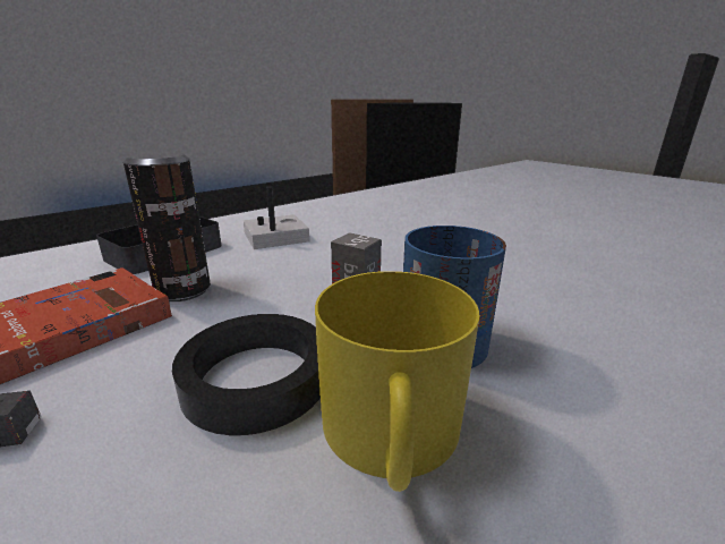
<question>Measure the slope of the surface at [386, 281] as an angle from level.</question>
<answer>around 90 degrees</answer>
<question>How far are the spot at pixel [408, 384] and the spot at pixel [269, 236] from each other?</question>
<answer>around 384 mm</answer>
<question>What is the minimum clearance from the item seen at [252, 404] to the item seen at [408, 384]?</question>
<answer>around 6 mm</answer>
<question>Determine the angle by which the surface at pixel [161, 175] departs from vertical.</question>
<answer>around 0 degrees</answer>
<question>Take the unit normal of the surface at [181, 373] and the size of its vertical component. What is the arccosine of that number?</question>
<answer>around 0 degrees</answer>
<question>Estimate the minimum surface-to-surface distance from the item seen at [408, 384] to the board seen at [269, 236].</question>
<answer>around 288 mm</answer>
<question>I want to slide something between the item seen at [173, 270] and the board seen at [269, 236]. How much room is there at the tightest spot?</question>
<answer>around 100 mm</answer>
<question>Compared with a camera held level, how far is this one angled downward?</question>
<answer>around 24 degrees</answer>
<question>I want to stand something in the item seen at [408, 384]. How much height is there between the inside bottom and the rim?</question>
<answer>around 76 mm</answer>
